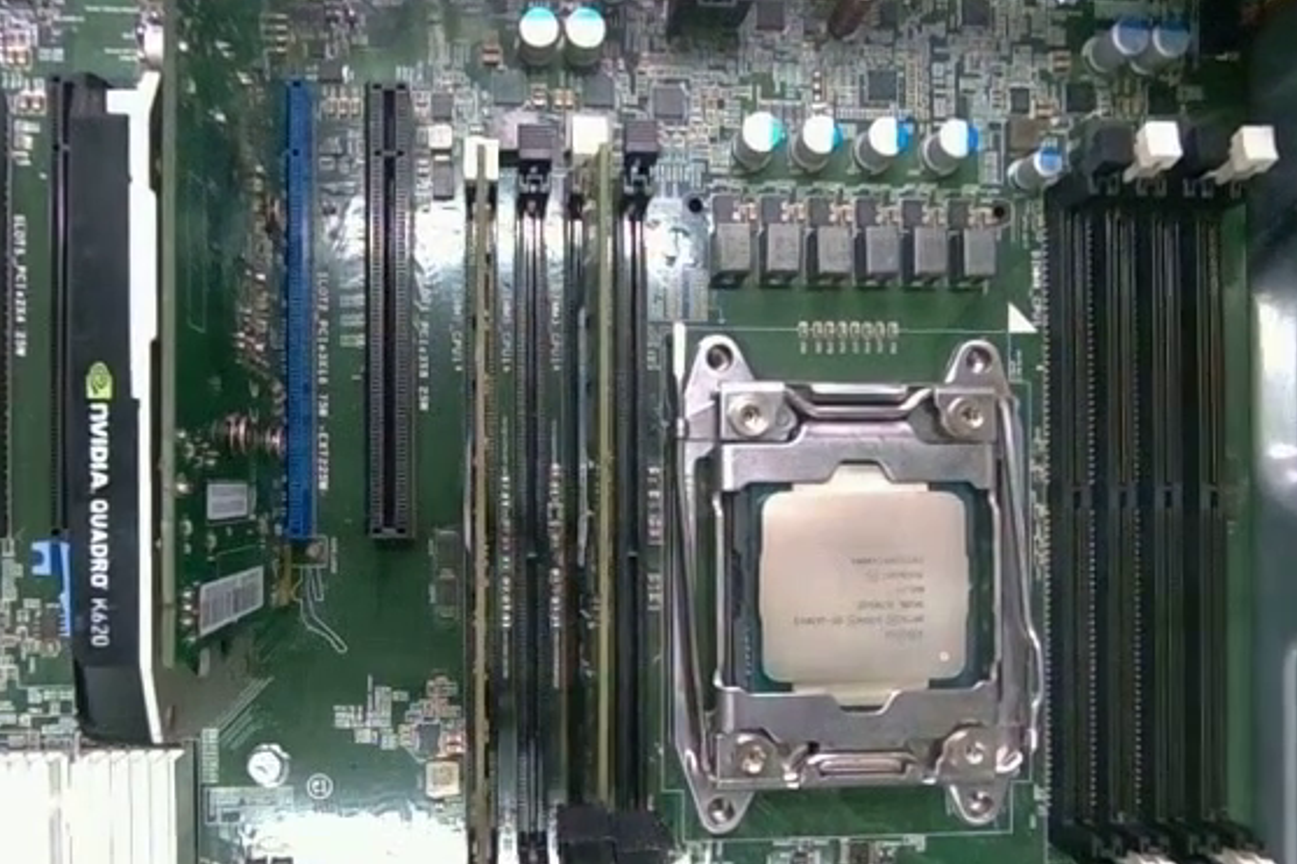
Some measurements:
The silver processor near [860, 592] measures 45 mm across.
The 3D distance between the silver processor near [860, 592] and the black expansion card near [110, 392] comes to 142 mm.
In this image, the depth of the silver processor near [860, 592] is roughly 187 mm.
